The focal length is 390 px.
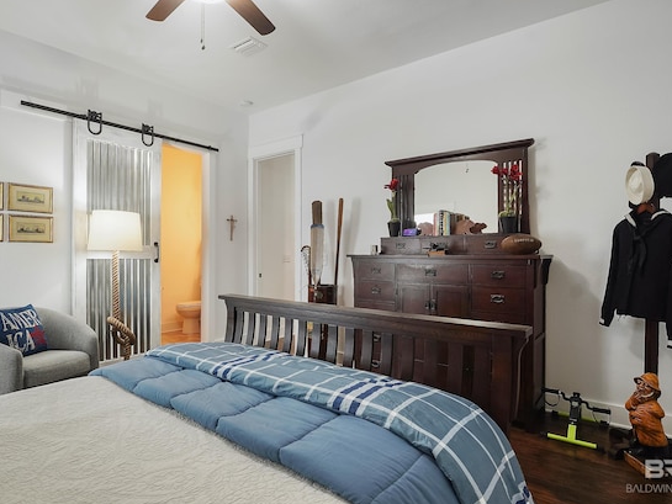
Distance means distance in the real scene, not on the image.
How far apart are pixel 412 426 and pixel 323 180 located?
355cm

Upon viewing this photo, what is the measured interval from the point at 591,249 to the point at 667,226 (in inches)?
22.7

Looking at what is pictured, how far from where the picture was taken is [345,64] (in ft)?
12.3

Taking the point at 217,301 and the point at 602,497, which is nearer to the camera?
the point at 602,497

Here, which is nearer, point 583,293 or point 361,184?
point 583,293

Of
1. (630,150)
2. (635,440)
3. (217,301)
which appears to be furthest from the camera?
(217,301)

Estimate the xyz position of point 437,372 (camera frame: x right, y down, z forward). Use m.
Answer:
(0.43, 0.51, 1.69)

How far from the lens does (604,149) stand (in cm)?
281

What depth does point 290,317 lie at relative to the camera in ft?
6.94

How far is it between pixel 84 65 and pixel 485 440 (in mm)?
4288

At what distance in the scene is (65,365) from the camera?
2.68 m

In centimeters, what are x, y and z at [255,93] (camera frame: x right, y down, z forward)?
(-89, -177, 438)

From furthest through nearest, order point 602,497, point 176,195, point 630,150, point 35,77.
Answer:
point 176,195
point 35,77
point 630,150
point 602,497

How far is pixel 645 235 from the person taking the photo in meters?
2.36

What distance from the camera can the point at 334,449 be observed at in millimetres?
1022

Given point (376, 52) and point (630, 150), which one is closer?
point (630, 150)

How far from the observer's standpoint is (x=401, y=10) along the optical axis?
2.88m

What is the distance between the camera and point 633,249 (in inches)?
94.8

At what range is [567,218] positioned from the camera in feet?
9.65

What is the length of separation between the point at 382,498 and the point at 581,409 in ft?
8.54

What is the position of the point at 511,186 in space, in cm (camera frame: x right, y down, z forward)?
(138, -51, 311)

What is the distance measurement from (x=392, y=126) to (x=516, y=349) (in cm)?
291

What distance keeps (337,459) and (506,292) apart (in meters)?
2.15
